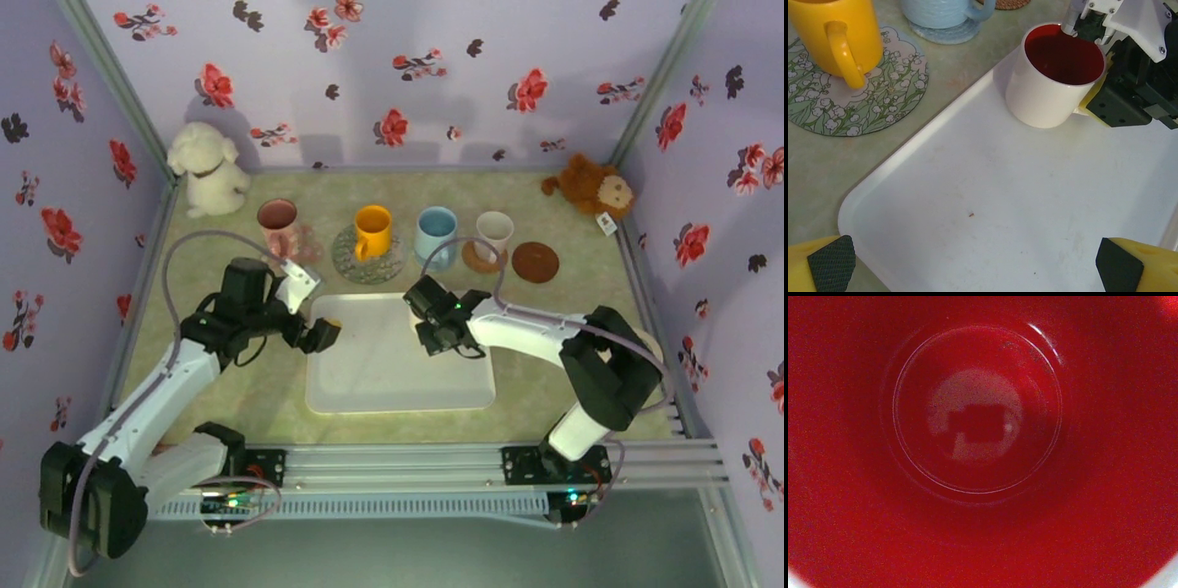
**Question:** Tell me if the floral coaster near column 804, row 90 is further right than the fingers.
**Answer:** nope

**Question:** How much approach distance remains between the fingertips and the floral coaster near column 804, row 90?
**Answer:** 8.4 in

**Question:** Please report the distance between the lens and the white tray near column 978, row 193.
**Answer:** 10.2 in

